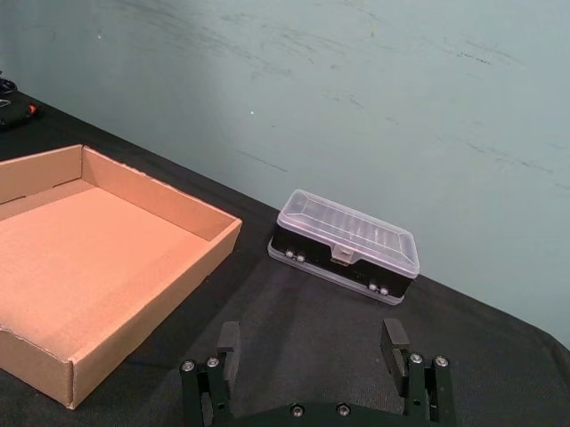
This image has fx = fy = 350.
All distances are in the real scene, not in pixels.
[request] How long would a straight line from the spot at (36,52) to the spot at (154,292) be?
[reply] around 94.4 cm
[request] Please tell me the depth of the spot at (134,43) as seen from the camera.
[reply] around 76.2 cm
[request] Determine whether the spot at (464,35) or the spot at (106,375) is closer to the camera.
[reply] the spot at (106,375)
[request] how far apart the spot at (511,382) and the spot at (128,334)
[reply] around 34.5 cm
